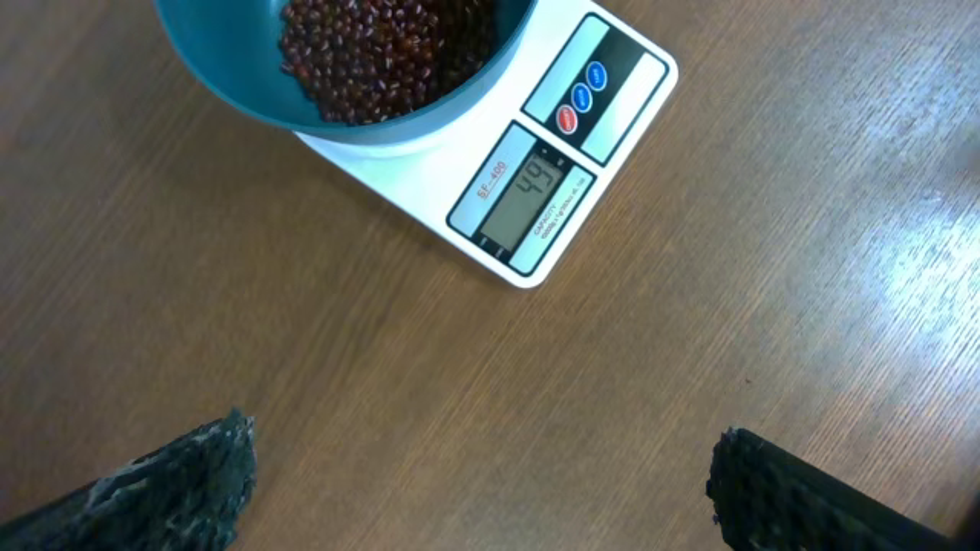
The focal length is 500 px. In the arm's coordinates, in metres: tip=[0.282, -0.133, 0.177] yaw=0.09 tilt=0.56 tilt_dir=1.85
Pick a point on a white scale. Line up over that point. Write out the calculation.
White scale: at (498, 181)
Where the gripper would land: (527, 367)
Gap right in the picture ≈ -0.016 m
Gap up in the picture ≈ 0.101 m
Picture right, in the arm's axes = (cos(yaw), sin(yaw)) = (cos(0.09), sin(0.09)) = (0.996, 0.090)
Picture up, in the arm's axes = (-sin(yaw), cos(yaw)) = (-0.090, 0.996)
Move = gap right × picture right + gap up × picture up = -0.016 × (0.996, 0.090) + 0.101 × (-0.090, 0.996) = (-0.025, 0.099) m
Target = tip + move = (0.282, -0.133) + (-0.025, 0.099) = (0.257, -0.034) m
Distance to move = √((-0.025)² + 0.099²) = 0.102 m
Lined up to begin with (within 0.02 m)? 0.102 ≥ 0.02, so no
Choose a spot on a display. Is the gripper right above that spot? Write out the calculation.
Display: at (539, 176)
Where the gripper would land: (527, 367)
Gap right in the picture ≈ 0.006 m
Gap up in the picture ≈ 0.104 m
Picture right, in the arm's axes = (cos(yaw), sin(yaw)) = (cos(0.09), sin(0.09)) = (0.996, 0.090)
Picture up, in the arm's axes = (-sin(yaw), cos(yaw)) = (-0.090, 0.996)
Move = gap right × picture right + gap up × picture up = 0.006 × (0.996, 0.090) + 0.104 × (-0.090, 0.996) = (-0.003, 0.104) m
Target = tip + move = (0.282, -0.133) + (-0.003, 0.104) = (0.279, -0.029) m
Distance to move = √((-0.003)² + 0.104²) = 0.104 m
Lined up (within 0.02 m)? 0.104 ≥ 0.02, so no
